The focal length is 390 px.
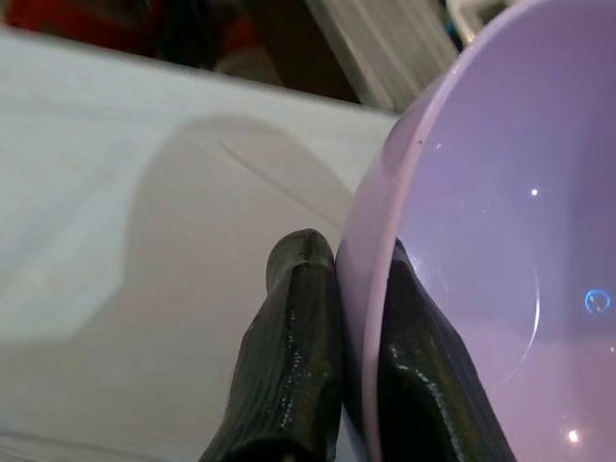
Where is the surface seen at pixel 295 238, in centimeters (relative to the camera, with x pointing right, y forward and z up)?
(-0.3, 9.0, -0.3)

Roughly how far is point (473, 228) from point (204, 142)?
4.12 inches

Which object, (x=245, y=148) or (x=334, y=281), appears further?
(x=245, y=148)

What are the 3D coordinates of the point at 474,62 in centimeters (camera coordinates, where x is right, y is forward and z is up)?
(2.8, 6.6, 2.7)

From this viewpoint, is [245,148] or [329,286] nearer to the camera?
[329,286]

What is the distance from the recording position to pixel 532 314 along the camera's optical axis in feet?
0.494

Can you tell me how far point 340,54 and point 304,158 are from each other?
0.580ft

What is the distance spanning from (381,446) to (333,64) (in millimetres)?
325

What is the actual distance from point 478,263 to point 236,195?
9.2 centimetres

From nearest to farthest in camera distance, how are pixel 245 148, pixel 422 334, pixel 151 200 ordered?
pixel 422 334 → pixel 151 200 → pixel 245 148

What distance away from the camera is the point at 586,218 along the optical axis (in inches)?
5.75

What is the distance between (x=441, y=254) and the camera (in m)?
0.130

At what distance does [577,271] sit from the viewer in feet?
0.495

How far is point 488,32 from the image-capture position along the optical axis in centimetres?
6.7

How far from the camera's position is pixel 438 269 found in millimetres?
131

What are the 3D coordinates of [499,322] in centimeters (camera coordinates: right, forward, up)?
(7.1, 14.4, -3.6)

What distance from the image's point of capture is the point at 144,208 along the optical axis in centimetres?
12.3

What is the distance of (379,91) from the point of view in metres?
0.316

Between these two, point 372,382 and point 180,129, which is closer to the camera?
point 372,382

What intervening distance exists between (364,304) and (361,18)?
1.243 ft

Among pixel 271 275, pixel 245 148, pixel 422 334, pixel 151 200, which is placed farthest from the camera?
pixel 245 148

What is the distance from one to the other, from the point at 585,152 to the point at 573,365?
0.081m

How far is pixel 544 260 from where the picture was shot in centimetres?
15.0
